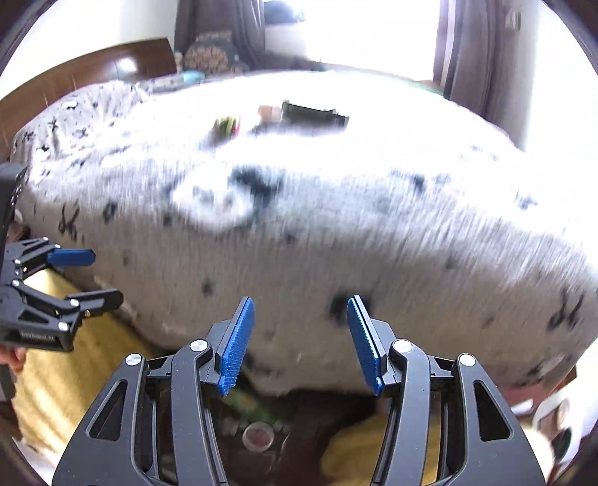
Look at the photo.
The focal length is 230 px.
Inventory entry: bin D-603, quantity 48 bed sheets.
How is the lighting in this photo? Overexposed by a bright window
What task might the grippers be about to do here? Probably picking up small items
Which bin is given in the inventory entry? The bin given is D-603.
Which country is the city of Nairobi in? Kenya
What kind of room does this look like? A bedroom
Camera-to-black flat packet at pixel (316, 114) range? No need to be exact. 300 mm
